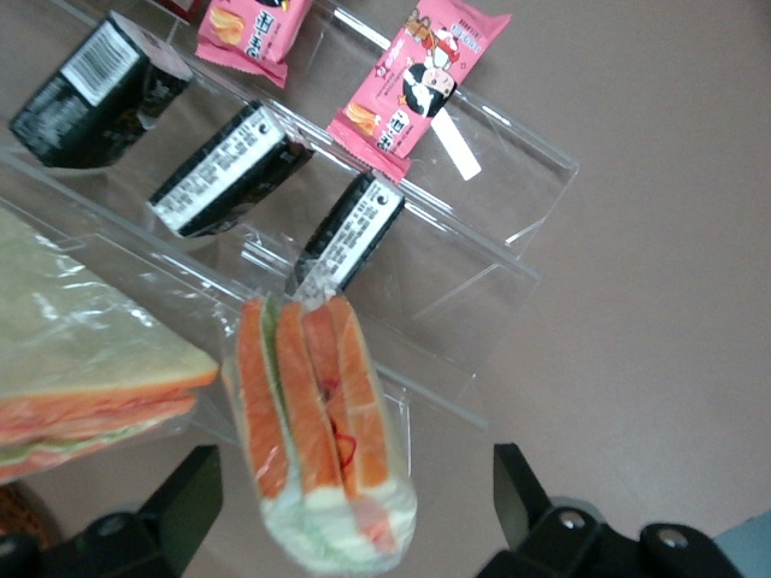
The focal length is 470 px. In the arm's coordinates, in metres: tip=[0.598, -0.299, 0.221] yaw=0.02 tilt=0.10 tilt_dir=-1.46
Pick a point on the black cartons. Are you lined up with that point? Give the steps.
Black cartons: pixel (352, 230)
Going straight down, the gripper lands at: (361, 448)
Offset right in the picture ≈ -0.007 m
Offset up in the picture ≈ 0.064 m
Picture right, in the arm's axes = (cos(yaw), sin(yaw)) = (cos(0.02), sin(0.02)) = (1.000, 0.020)
Picture up, in the arm's axes = (-sin(yaw), cos(yaw)) = (-0.020, 1.000)
Move = offset right · picture right + offset up · picture up = -0.007 · (1.000, 0.020) + 0.064 · (-0.020, 1.000) = (-0.008, 0.064) m
Target = tip + move = (0.598, -0.299) + (-0.008, 0.064) = (0.590, -0.235) m
Length of the move = √((-0.008)² + 0.064²) = 0.064 m
Lined up (within 0.02 m)? 0.064 ≥ 0.02, so no
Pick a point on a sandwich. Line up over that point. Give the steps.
Sandwich: pixel (316, 422)
Going straight down, the gripper lands at: (361, 448)
Offset right in the picture ≈ -0.015 m
Offset up in the picture ≈ 0.011 m
Picture right, in the arm's axes = (cos(yaw), sin(yaw)) = (cos(0.02), sin(0.02)) = (1.000, 0.020)
Picture up, in the arm's axes = (-sin(yaw), cos(yaw)) = (-0.020, 1.000)
Move = offset right · picture right + offset up · picture up = -0.015 · (1.000, 0.020) + 0.011 · (-0.020, 1.000) = (-0.015, 0.011) m
Target = tip + move = (0.598, -0.299) + (-0.015, 0.011) = (0.583, -0.288) m
Length of the move = √((-0.015)² + 0.011²) = 0.019 m
Lined up already (within 0.02 m)? 0.019 < 0.02, so yes
